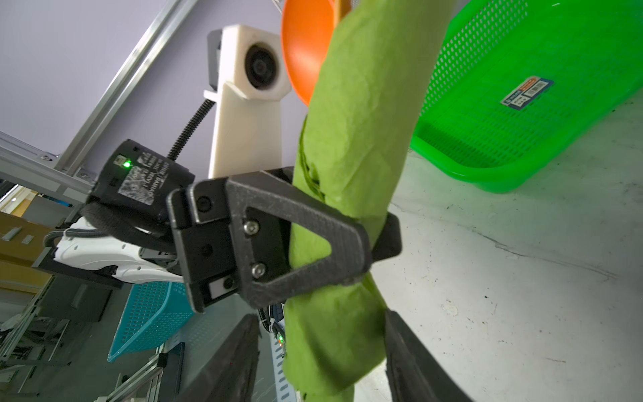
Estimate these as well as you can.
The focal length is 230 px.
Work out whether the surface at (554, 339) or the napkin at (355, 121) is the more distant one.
surface at (554, 339)
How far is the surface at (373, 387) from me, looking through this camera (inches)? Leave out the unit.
11.6
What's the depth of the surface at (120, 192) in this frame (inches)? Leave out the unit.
6.1
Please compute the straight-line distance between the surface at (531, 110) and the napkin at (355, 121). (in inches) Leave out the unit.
15.9
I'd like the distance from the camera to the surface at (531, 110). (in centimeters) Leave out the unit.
32.6
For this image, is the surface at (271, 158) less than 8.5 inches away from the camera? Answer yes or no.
yes
